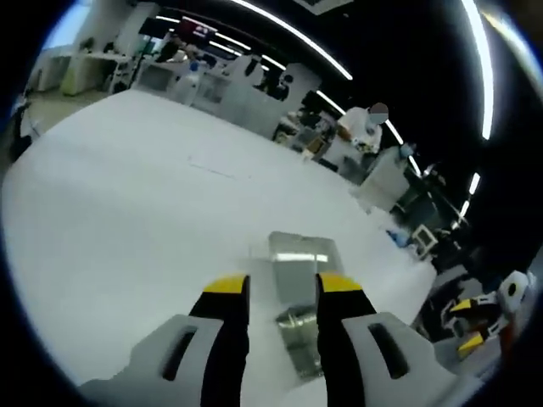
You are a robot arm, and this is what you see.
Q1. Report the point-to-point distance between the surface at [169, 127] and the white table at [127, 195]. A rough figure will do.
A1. 398 millimetres

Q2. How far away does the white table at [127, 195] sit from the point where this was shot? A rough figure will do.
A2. 242 millimetres

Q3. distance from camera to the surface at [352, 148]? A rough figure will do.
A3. 1501 millimetres

